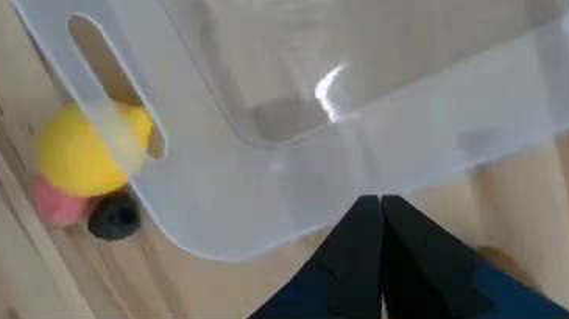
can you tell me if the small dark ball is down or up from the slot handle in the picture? down
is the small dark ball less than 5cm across yep
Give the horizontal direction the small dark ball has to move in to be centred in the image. right
